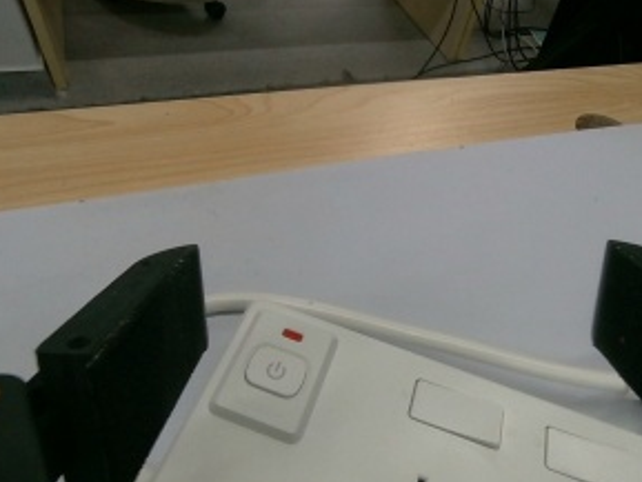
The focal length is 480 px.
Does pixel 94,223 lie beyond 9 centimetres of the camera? Yes
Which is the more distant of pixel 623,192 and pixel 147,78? Pixel 147,78
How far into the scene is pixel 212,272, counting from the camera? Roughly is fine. Around 21 centimetres
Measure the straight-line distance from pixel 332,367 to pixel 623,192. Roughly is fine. Around 22 centimetres
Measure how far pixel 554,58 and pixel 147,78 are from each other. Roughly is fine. Around 114 centimetres
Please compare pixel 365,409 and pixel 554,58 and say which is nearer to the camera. Pixel 365,409
